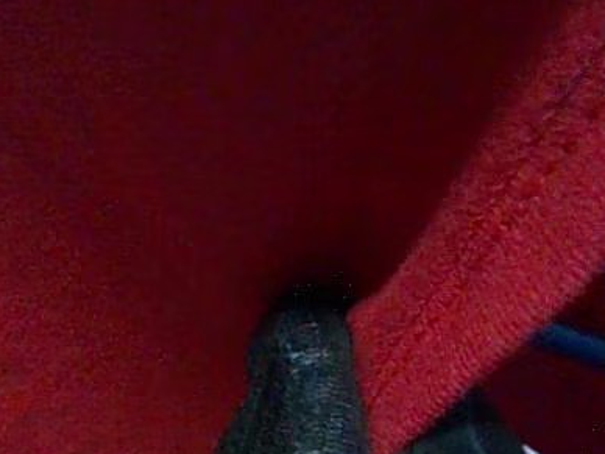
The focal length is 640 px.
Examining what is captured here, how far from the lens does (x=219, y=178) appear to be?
0.078 m

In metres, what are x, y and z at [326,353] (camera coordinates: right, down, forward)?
(0.002, 0.013, 0.063)

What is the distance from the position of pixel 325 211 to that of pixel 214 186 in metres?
0.014

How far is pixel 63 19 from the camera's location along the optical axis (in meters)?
0.079

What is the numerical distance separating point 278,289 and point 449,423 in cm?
3.1

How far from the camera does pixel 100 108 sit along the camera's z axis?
71 millimetres

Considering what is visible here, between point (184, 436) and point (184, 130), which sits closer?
point (184, 130)

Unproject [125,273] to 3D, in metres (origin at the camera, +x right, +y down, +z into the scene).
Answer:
(-0.025, 0.007, 0.088)

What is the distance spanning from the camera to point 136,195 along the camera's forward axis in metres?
0.081

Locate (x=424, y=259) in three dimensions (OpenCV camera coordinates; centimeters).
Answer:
(1.2, 0.3, 6.4)

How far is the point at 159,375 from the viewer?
97 millimetres

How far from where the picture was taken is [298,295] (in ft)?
0.259

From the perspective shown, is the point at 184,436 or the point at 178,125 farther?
the point at 184,436

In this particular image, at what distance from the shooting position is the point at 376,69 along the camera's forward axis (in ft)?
0.221

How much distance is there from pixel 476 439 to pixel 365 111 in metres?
0.036

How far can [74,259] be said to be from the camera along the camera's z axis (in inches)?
3.40

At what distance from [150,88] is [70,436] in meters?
0.063

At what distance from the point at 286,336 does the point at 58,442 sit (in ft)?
0.193

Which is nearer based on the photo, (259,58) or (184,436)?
(259,58)

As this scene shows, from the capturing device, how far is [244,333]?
0.089 meters
